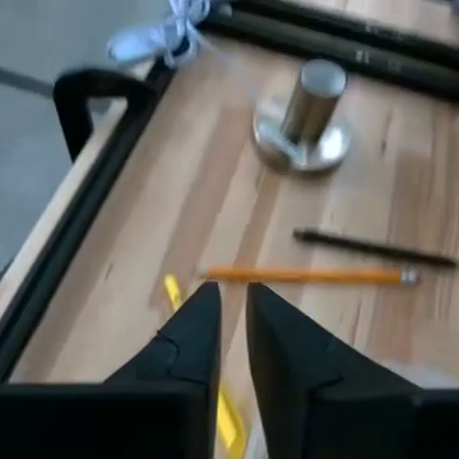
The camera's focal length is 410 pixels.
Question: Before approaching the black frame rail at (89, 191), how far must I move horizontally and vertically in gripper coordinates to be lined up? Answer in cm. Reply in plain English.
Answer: To line the gripper up with the black frame rail at (89, 191) in its own frame, it should move 10.8 cm to the left and 3.4 cm down.

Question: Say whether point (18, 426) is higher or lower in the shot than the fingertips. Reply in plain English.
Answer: In the shot, point (18, 426) appears lower than the fingertips.

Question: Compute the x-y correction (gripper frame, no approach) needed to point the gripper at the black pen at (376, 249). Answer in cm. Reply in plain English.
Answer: In gripper coordinates, pointing the fingers straight at the black pen at (376, 249) calls for a shift of 14.2 cm to the right and 8.0 cm down.

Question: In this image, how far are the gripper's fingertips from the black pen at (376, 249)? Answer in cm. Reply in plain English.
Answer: The distance separating the black pen at (376, 249) from the fingertips is 28.7 cm.

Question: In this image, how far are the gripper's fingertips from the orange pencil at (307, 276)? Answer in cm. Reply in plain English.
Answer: The distance separating the orange pencil at (307, 276) from the fingertips is 24.9 cm.

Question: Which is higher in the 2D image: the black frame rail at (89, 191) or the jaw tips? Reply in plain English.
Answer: In the 2D image, the black frame rail at (89, 191) appears higher than the jaw tips.

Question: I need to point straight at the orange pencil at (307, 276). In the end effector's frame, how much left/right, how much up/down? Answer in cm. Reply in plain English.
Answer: To line the gripper up with the orange pencil at (307, 276) in its own frame, it should move 7.9 cm to the right and 9.6 cm down.

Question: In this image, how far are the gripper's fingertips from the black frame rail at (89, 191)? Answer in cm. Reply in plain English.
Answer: The distance separating the black frame rail at (89, 191) from the fingertips is 27.9 cm.

